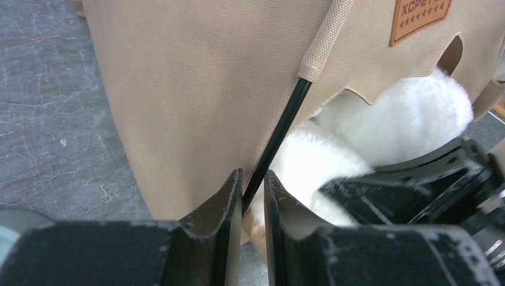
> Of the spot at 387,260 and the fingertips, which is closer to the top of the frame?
The fingertips are closer to the top edge than the spot at 387,260.
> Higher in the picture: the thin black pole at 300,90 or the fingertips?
In the picture, the thin black pole at 300,90 appears higher than the fingertips.
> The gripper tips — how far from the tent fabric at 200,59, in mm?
About 72 millimeters straight-line.
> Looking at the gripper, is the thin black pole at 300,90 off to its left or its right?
The answer is right.
